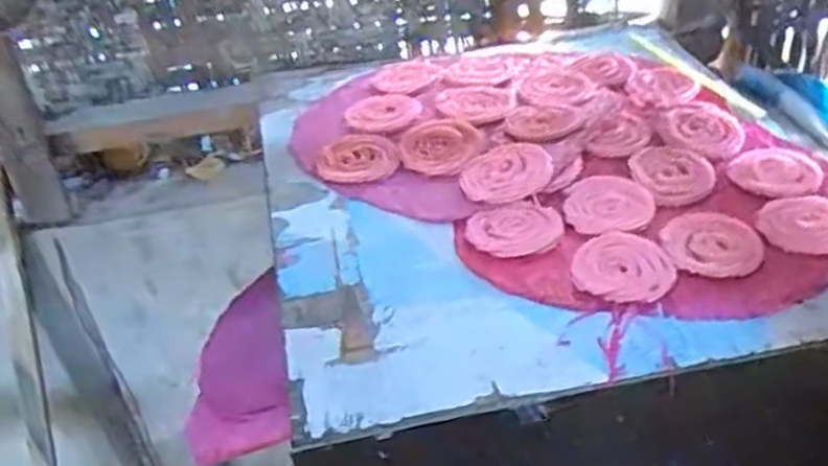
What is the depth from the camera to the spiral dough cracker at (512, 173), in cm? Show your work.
Edges: (461, 188), (552, 158)
Actual size across the line of sight ≈ 9.1 cm
Apparent size = √((552 − 461)² + (188 − 158)²) = 96 px
Focal length ≈ 810 px
Depth = focal length × actual size / apparent size = 810 × 9.1 / 96 = 76.8 cm
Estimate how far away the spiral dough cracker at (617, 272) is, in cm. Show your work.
Edges: (570, 268), (676, 268)
Actual size across the line of sight ≈ 8.6 cm
Apparent size = 676 − 570 = 106 px
Depth = focal length × actual size / apparent size = 810 × 8.6 / 106 = 65.7 cm
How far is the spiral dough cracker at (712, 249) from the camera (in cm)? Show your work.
Edges: (661, 244), (764, 244)
Actual size across the line of sight ≈ 8.6 cm
Apparent size = 764 − 661 = 103 px
Depth = focal length × actual size / apparent size = 810 × 8.6 / 103 = 67.6 cm
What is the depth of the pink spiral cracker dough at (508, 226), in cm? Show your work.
Edges: (465, 239), (562, 219)
Actual size across the line of sight ≈ 8.7 cm
Apparent size = √((562 − 465)² + (239 − 219)²) = 99 px
Depth = focal length × actual size / apparent size = 810 × 8.7 / 99 = 71.2 cm
